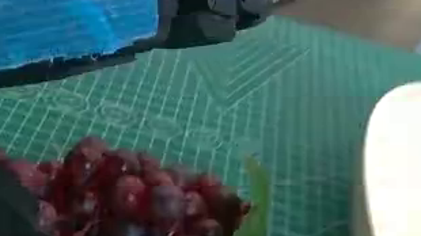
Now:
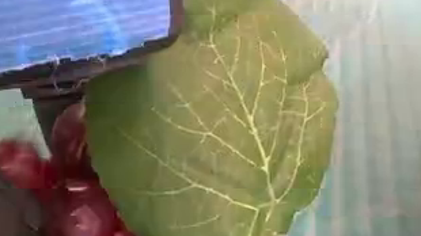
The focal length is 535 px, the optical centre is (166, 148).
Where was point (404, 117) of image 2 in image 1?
[312, 139]
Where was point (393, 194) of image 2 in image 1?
[300, 184]
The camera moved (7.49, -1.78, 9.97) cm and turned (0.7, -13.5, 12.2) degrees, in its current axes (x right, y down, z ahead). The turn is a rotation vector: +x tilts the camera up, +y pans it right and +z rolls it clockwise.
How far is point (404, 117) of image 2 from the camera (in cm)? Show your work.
Match in image 1: (312, 139)
Lens distortion: small
Without the rotation = (312, 139) rotated by (-0.7, 13.5, -12.2) degrees = (453, 97)
Shift in x = 453 − 404 = 49 px
Pixels from centre = 453 − 166 = 287 px
Depth = (focal length × move right − pixels from centre × move ahead) / shift = (535 × 7.49 − 287 × 9.97) / 49 = (4007.15 − 2861.39) / 49 = 1145.76 / 49 = 23.4 cm
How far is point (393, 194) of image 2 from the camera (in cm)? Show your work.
Match in image 1: (300, 184)
Lens distortion: small
Without the rotation = (300, 184) rotated by (-0.7, 13.5, -12.2) degrees = (450, 148)
Shift in x = 450 − 393 = 57 px
Pixels from centre = 450 − 166 = 284 px
Depth = (focal length × move right − pixels from centre × move ahead) / shift = (535 × 7.49 − 284 × 9.97) / 57 = (4007.15 − 2831.48) / 57 = 1175.67 / 57 = 20.6 cm
